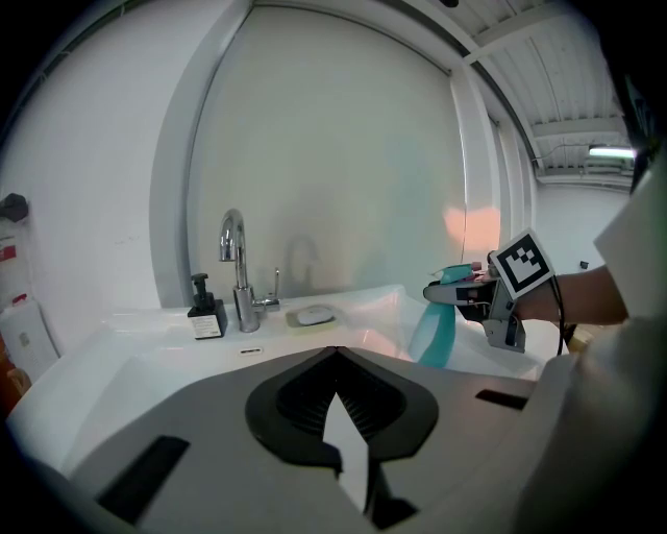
Query: What distance is the surface at (394, 195) from the camera at in millimeters? Reply in plain English.
Result: The surface at (394, 195) has a depth from the camera of 655 millimetres.
Query: Can you see a bottle? Return a boolean.
Result: true
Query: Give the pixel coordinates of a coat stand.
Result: This photo doesn't show any coat stand.
